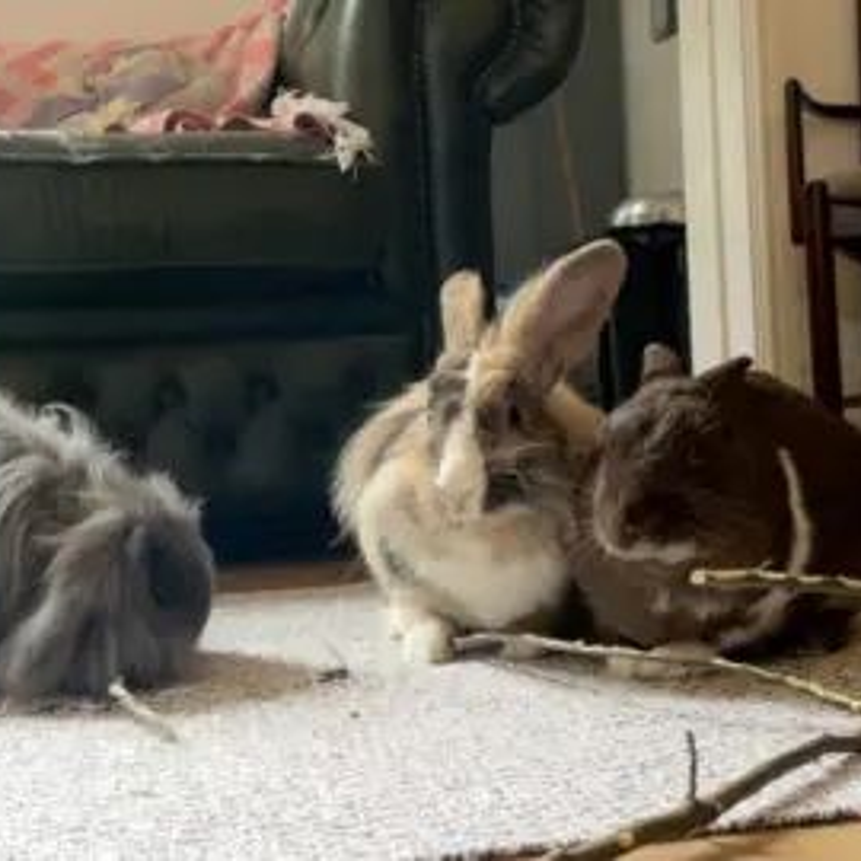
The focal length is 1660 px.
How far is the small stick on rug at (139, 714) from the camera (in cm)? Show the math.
Edge pixels: (109, 683), (178, 741)
True size ≈ 5.4 cm
Apparent size = √((178 − 109)² + (741 − 683)²) = 90 px
Distance from the camera = focal length × true size ÷ apparent size = 1660 × 5.4 ÷ 90 = 99.6 cm
